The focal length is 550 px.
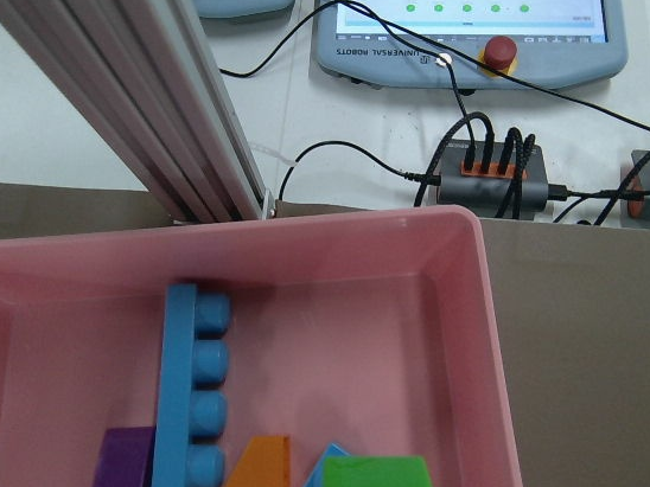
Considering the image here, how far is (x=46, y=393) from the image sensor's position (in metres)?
0.376

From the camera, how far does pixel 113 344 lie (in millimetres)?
385

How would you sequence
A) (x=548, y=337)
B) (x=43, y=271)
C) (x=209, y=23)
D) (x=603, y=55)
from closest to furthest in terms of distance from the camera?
(x=43, y=271), (x=548, y=337), (x=603, y=55), (x=209, y=23)

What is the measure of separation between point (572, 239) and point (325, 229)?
0.195 meters

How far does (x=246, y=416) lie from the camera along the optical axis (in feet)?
1.196

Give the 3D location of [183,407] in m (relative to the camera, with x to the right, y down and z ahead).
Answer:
(-0.086, 0.100, 0.336)

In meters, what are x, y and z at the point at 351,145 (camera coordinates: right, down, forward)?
(0.025, -0.091, 0.505)

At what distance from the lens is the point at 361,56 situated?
0.537 metres

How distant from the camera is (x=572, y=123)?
0.535 m

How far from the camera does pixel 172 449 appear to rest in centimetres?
32.8

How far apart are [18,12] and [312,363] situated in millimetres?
261

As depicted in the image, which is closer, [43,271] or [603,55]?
[43,271]

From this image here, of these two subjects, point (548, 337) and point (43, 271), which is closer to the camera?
point (43, 271)

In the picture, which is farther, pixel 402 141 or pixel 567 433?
pixel 402 141

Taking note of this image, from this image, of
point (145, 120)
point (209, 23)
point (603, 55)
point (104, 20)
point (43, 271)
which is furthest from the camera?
point (209, 23)

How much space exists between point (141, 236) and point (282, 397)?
14.4 centimetres

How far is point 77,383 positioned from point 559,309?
1.092ft

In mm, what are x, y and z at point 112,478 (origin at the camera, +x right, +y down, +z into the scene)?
(-125, 138, 324)

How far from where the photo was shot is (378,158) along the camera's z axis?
53.6cm

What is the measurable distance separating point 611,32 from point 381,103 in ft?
0.759

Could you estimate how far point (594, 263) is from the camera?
38.2cm

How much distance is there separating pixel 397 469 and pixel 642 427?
0.268m

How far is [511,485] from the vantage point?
25.1cm
